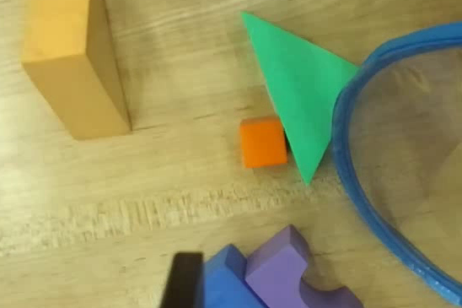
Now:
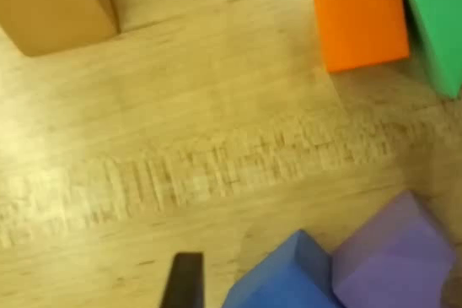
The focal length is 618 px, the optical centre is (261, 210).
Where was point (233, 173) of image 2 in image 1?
[193, 211]
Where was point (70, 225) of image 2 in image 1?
[96, 236]
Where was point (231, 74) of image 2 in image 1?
[194, 157]
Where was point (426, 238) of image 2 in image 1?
[291, 255]
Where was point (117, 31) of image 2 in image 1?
[130, 130]
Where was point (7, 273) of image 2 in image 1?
[54, 262]
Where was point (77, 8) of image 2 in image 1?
[110, 121]
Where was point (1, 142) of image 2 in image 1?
[56, 186]
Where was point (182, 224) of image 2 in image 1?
[162, 238]
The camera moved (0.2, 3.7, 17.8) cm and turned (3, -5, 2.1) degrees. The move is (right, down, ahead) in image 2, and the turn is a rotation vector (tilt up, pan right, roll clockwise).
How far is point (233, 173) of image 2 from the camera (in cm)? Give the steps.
Same point in image 1: (193, 211)
Lens distortion: small
Corrected for the turn = (193, 211) rotated by (-3, 5, -2.1) degrees = (248, 245)
Disparity in y = 245 - 173 = 72 px
Pixels from centre = 245 - 210 = 35 px
Depth = (focal length * move down - pixels from centre * move ahead) / disparity = (618 * 3.7 - 35 * 17.8) / 72 = (2286.6 - 623) / 72 = 1663.6 / 72 = 23.1 cm
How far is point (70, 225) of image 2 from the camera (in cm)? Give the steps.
Same point in image 1: (96, 236)
Lens distortion: small
Corrected for the turn = (96, 236) rotated by (-3, 5, -2.1) degrees = (154, 273)
Disparity in x = 154 - 70 = 84 px
Pixels from centre = 154 - 261 = -107 px
Depth = (focal length * move right - pixels from centre * move ahead) / disparity = (618 * 0.2 - (-107) * 17.8) / 84 = (123.6 - (-1904.6)) / 84 = 2028.2 / 84 = 24.1 cm
